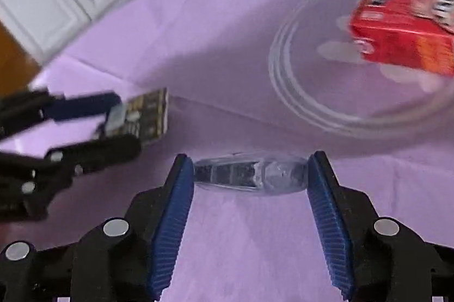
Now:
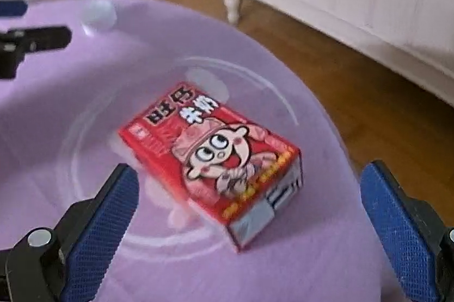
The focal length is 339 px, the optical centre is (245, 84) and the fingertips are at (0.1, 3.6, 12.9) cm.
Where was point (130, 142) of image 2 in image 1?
[369, 27]
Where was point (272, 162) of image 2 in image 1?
out of view
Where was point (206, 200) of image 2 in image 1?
out of view
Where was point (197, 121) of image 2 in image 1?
out of view
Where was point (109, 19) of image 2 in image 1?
out of view
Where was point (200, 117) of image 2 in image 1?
out of view
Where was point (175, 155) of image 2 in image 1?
[421, 17]
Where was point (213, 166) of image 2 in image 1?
out of view
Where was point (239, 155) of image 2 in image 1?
out of view
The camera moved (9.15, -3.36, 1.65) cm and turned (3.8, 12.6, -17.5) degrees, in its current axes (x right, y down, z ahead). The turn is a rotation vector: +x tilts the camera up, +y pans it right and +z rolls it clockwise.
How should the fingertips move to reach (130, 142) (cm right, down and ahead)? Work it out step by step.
Match in image 1: (369, 27)
Lens distortion: too large to triangulate
Depth ≈ 16.5 cm
Right of the camera ≈ -5.9 cm
Down from the camera ≈ 3.0 cm
From the fingertips = (right, down, depth) - fingertips = (-5.9, 3.0, 16.5) - (0.1, 3.6, 12.9) = (-6.0, -0.6, 3.6) cm
Between the fingers? no
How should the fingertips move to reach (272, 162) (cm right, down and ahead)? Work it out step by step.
Match in image 1: out of view, so can't triangulate
Depth ≈ 14.1 cm
Right of the camera = (x - centre x) · depth / focal length = (272 - 245) · 14.1 / 339 = 1.1 cm
Down from the camera = (y - centre y) · depth / focal length = (162 - 84) · 14.1 / 339 = 3.2 cm
From the fingertips = (right, down, depth) - fingertips = (1.1, 3.2, 14.1) - (0.1, 3.6, 12.9) = (1.0, -0.4, 1.2) cm
Between the fingers? maybe
